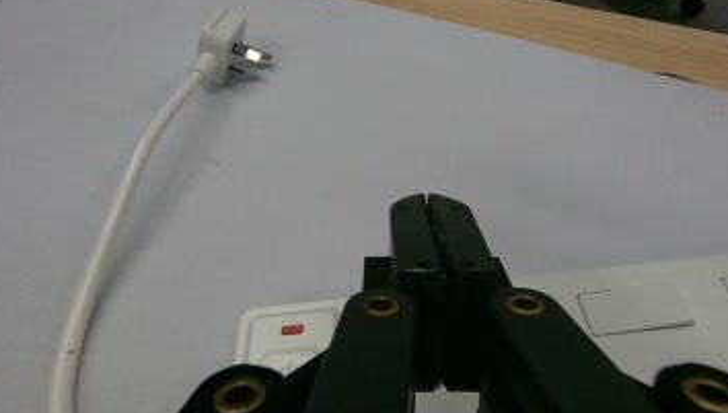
The 3D distance between point (x=595, y=74) and point (x=428, y=362) comes to 22.7 cm.
The distance from the camera to point (x=552, y=222) is 18.1 cm.
Point (x=42, y=253) is at a depth of 20.8 cm.
The range from the camera to point (x=208, y=224) is 20.5 cm.
The camera sees point (x=720, y=5) at a depth of 135.8 cm.
Between point (x=42, y=253) and point (x=330, y=325), the distance is 15.2 cm.
